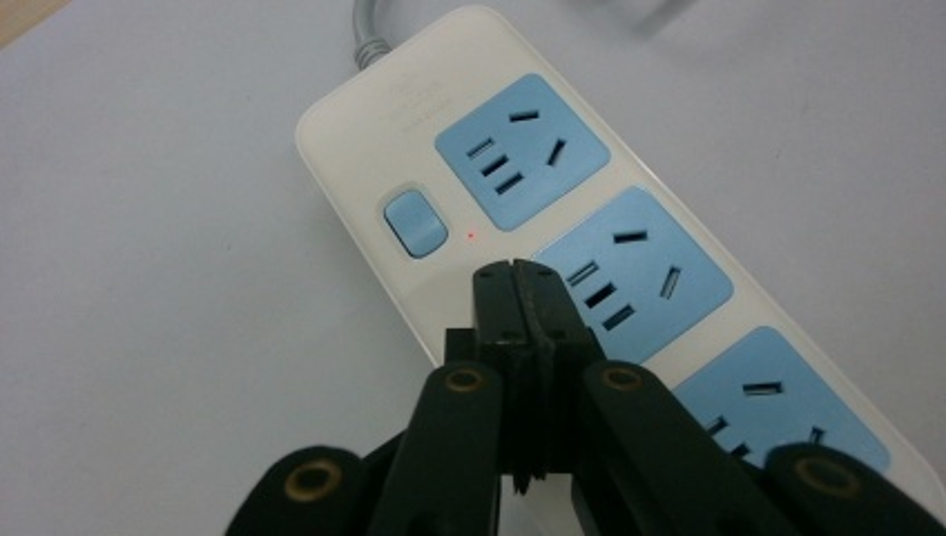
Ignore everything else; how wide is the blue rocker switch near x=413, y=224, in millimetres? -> ~12 mm.
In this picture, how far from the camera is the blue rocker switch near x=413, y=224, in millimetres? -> ~124 mm.
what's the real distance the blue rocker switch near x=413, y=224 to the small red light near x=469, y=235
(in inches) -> ~0.6 in.
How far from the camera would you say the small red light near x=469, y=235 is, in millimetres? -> ~120 mm.
